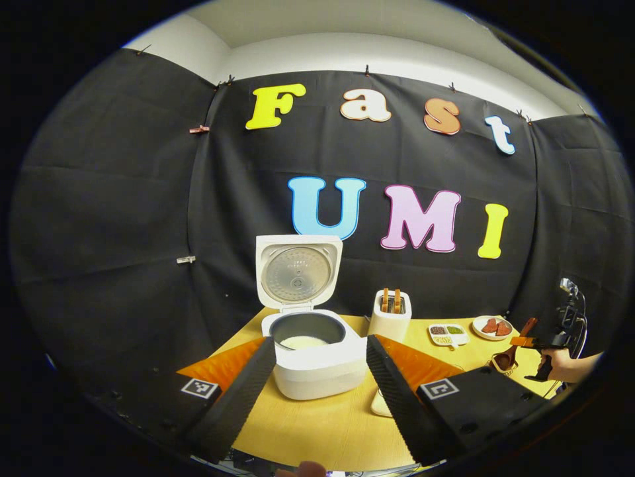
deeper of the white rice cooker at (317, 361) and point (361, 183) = point (361, 183)
